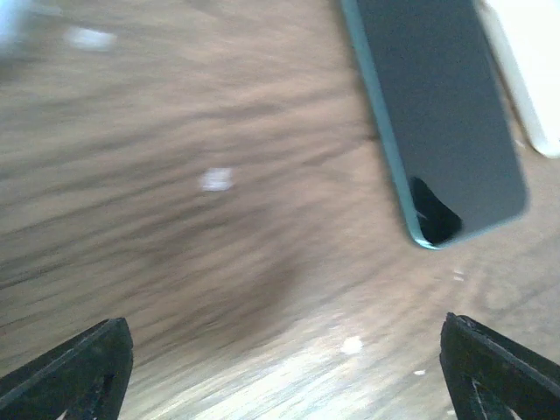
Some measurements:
(1) Is the gripper more to the left than the phone @ <423, 52> is?
Solution: Yes.
(2) What forward advance puts the fingertips level with the phone @ <423, 52>? Give it in centimeters.
Solution: 10.3 centimetres in the pointing direction.
(3) up or down in the cam view to aim at the phone @ <423, 52>
Solution: Up, in the image.
